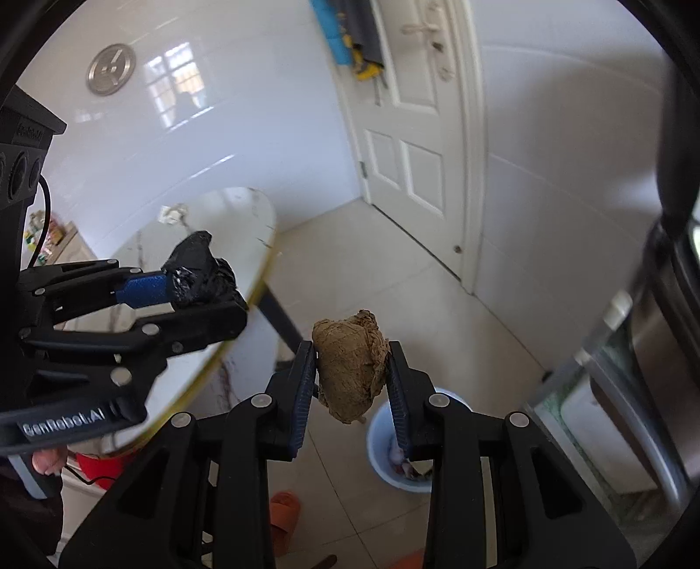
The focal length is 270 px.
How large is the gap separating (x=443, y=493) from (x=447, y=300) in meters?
1.01

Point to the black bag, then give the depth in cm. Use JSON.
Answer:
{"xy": [199, 272], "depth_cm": 12.3}

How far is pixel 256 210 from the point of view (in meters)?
0.36

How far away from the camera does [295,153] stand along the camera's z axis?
1.32 m

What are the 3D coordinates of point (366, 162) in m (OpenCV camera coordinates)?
(0.101, -0.640, 1.319)

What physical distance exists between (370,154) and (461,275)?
73.3 centimetres

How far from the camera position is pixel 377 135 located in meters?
1.08

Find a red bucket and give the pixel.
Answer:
(101, 468)

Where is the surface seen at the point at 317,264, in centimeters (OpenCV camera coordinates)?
(-14.4, -9.1, 128.9)

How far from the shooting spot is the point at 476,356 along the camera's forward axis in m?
0.81

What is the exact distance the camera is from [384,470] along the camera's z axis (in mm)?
482

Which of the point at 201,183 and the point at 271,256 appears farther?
the point at 201,183

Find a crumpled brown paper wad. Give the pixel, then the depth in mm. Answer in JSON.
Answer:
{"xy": [350, 368], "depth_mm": 104}

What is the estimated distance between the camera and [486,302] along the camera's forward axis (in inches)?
35.52

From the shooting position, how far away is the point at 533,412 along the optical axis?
1.213ft

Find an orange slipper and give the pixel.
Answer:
(285, 512)

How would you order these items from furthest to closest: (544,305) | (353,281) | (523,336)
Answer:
(353,281)
(523,336)
(544,305)

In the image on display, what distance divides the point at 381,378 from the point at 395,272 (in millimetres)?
1058

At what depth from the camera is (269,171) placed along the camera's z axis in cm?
132.7

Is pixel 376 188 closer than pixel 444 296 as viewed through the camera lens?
No

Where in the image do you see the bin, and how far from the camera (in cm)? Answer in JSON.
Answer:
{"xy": [379, 442], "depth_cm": 54.7}

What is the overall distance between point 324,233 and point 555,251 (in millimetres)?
1136
